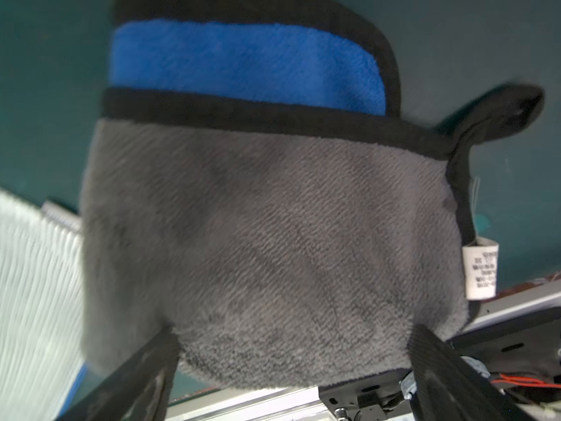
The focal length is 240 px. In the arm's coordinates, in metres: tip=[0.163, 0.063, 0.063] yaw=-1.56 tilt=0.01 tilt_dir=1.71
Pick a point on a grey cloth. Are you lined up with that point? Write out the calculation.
Grey cloth: at (282, 244)
Going straight down, the gripper lands at: (296, 339)
Error right in the picture ≈ -0.006 m
Error up in the picture ≈ 0.032 m
Picture right, in the arm's axes = (cos(yaw), sin(yaw)) = (cos(-1.56), sin(-1.56)) = (0.011, -1.000)
Picture up, in the arm's axes = (-sin(yaw), cos(yaw)) = (1.000, 0.011)
Move = error right · picture right + error up · picture up = -0.006 · (0.011, -1.000) + 0.032 · (1.000, 0.011) = (0.032, 0.006) m
Goal = tip + move = (0.163, 0.063) + (0.032, 0.006) = (0.195, 0.069) m
Distance to move = √(0.032² + 0.006²) = 0.033 m
Lined up (within 0.02 m)? 0.033 ≥ 0.02, so no
